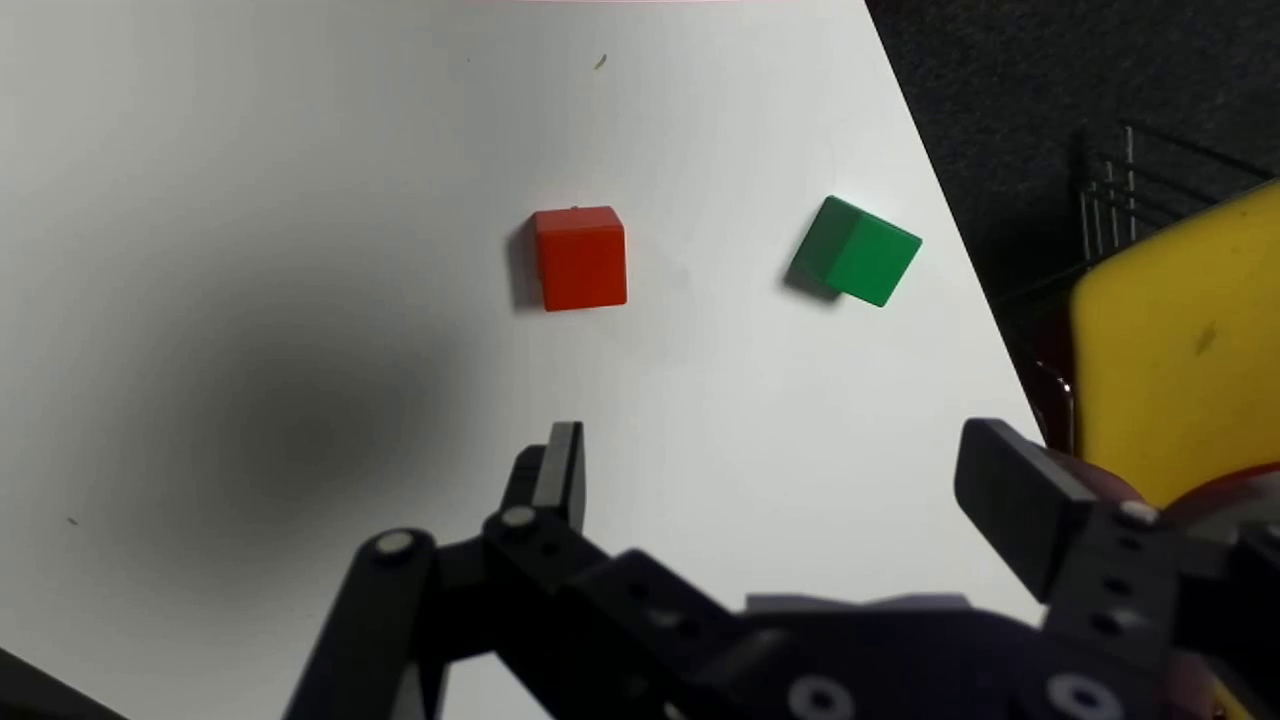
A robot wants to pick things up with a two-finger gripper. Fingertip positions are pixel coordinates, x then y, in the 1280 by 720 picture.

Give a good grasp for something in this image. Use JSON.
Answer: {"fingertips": [[806, 292], [901, 204]]}

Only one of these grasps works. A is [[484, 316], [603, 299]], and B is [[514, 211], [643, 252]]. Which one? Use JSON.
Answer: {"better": "B", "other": "finger_hits_object"}

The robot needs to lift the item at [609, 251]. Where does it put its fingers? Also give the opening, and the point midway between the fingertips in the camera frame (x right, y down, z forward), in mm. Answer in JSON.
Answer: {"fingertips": [[521, 260], [634, 249]], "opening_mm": 71, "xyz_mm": [-32, -65, 428]}

